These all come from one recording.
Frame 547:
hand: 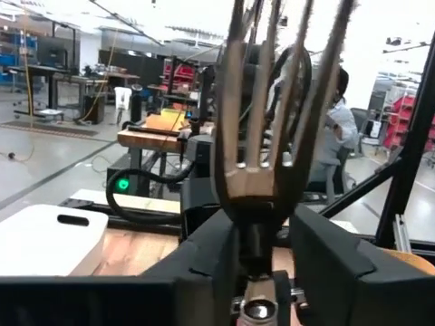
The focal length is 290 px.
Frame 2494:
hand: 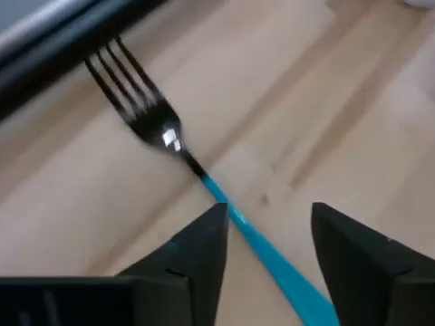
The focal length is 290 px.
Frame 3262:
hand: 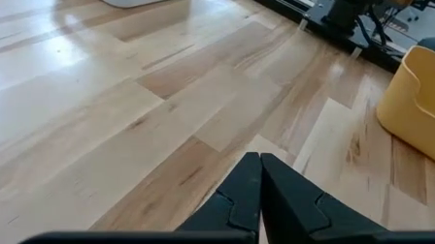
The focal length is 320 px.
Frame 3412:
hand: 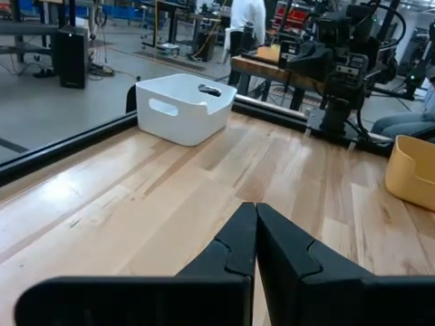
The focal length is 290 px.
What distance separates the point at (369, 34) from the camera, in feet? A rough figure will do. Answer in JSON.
{"result_ft": 2}
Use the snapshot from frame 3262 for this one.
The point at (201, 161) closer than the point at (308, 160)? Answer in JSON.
{"result": true}
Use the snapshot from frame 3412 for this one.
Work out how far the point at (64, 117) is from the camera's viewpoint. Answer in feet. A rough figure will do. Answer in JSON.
{"result_ft": 9}
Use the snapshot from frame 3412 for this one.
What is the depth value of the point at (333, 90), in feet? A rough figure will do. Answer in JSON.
{"result_ft": 2}
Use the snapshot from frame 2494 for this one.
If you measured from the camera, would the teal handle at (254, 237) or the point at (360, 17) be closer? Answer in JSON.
{"result": "teal handle at (254, 237)"}
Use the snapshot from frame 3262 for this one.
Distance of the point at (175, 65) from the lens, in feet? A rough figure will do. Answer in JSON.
{"result_ft": 1}
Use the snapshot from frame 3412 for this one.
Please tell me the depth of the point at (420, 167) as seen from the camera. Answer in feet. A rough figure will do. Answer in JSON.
{"result_ft": 2}
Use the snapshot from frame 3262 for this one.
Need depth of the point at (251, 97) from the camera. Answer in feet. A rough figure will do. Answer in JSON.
{"result_ft": 1}
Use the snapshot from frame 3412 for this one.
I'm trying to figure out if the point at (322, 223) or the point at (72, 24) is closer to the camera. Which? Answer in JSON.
{"result": "point at (322, 223)"}
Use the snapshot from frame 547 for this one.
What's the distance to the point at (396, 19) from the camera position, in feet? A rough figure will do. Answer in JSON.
{"result_ft": 14}
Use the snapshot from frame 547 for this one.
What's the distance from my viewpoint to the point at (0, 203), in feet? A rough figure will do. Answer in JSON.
{"result_ft": 8}
